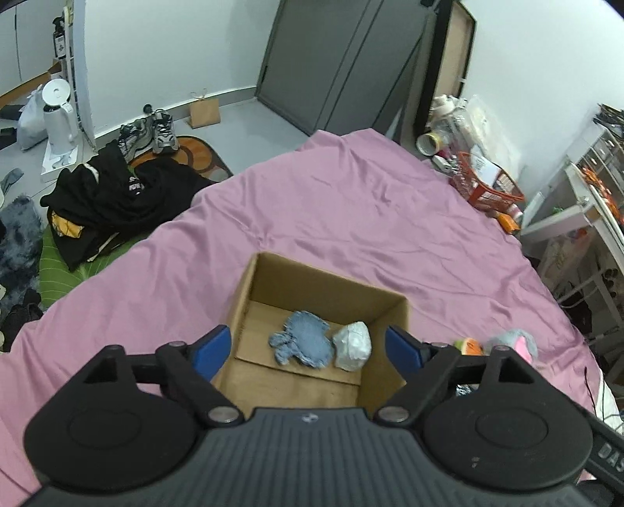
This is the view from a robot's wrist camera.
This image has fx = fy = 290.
Is pixel x=339, y=348 in excess of 400 mm from the lens?
no
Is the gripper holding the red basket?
No, it isn't.
Any idea how far the pink bedsheet @ x=351, y=218 is from pixel x=94, y=309? A rough figure will do. Answer in a sentence.
Measured point to point, the pink bedsheet @ x=351, y=218 and pixel x=94, y=309 are 360 mm apart.
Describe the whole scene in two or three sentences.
A black gripper with blue pads is held over a bed covered with a pink sheet, where an open cardboard box holds a crumpled blue cloth and a crumpled white wad. Dark clothes are piled to the left, with a pair of shoes on the floor behind them. To the right are a red basket, some small colourful items and a white shelf or desk.
Find the distance between the white crumpled wad @ x=353, y=345 and the camera. A rough figure will do. Answer in a sentence.
Along the camera's viewing axis, the white crumpled wad @ x=353, y=345 is 283 mm out.
Which of pixel x=94, y=309 and the pink bedsheet @ x=351, y=218 is at the front, depth-wise? Answer in a sentence.
Out of pixel x=94, y=309 and the pink bedsheet @ x=351, y=218, closest to the camera is pixel x=94, y=309.
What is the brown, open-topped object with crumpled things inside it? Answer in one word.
Box
